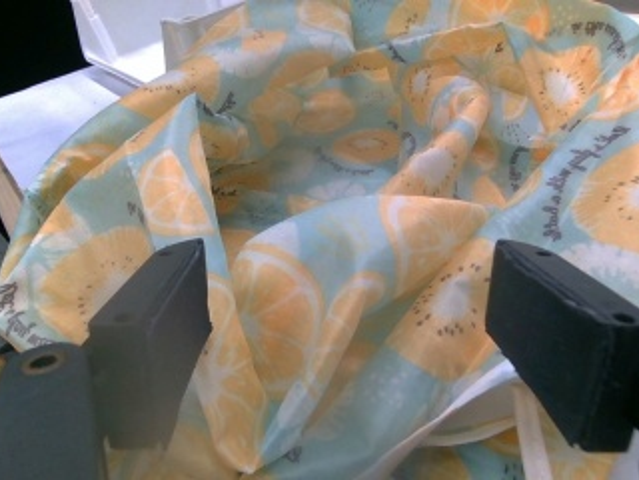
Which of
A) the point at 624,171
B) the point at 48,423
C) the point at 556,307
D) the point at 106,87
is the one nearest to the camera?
the point at 48,423

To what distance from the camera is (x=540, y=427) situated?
95 mm

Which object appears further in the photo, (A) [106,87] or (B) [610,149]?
(A) [106,87]

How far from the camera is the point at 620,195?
0.124 metres

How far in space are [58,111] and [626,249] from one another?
49.5cm

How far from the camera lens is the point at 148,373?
67 mm

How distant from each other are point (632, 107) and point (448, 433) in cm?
11.2

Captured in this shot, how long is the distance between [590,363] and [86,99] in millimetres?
506

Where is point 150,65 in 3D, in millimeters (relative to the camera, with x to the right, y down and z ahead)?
(-202, -209, 511)

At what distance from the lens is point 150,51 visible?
0.550 meters

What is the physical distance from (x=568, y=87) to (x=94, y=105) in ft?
1.392

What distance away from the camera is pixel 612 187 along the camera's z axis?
4.95 inches

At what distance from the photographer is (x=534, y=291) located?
7.9 centimetres

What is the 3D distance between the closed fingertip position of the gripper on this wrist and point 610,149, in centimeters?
9.0

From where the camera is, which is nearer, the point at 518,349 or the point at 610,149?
the point at 518,349

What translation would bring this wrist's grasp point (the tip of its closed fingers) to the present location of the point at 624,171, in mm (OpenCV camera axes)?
(82, -26, 14)

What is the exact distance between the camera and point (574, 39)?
0.169 metres

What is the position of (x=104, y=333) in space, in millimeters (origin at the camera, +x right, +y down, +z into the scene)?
(-33, 14, 65)

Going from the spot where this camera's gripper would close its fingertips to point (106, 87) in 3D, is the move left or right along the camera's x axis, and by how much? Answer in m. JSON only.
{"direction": "left", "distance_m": 0.238}

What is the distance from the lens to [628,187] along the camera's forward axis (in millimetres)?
124

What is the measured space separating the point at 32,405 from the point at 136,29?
23.53 inches

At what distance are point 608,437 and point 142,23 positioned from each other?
62.6 cm

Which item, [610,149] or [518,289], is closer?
[518,289]

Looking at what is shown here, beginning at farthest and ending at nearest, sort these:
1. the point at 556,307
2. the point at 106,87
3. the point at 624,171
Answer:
the point at 106,87
the point at 624,171
the point at 556,307

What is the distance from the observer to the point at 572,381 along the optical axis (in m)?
0.069

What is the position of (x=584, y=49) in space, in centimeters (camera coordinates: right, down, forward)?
(10.0, -7.2, 16.5)
